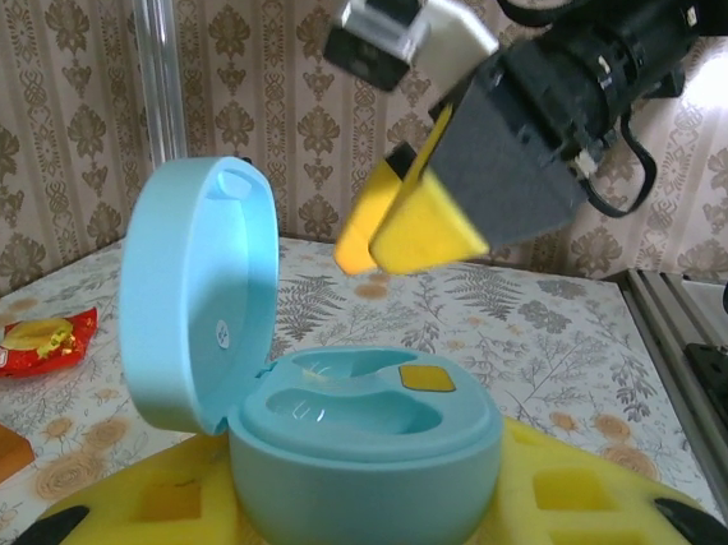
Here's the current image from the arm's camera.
(1) Range to the surface at (503,199) in inches?
Solution: 6.6 in
(2) What is the true 3D distance from the surface at (503,199) to the surface at (419,388) in inches?
Solution: 4.2 in
(3) Camera-wise, the surface at (284,403) or the surface at (611,106), which is closer?
Solution: the surface at (284,403)
(4) Tell me how far into the scene the surface at (557,358) sits, measured from the camera. Answer in inches.
Solution: 19.5 in
(5) Depth of the surface at (447,411) from the viewer in inches?
Solution: 2.7 in
(6) Check whether the distance from the camera to the surface at (136,470) is below 2 in.
Solution: no
(7) How far off is the surface at (419,388) from whoever took this picture in inches?
Solution: 3.1 in
(8) Estimate the true distance between the surface at (136,470) and the surface at (611,106). Answer in inches.
Solution: 8.9 in
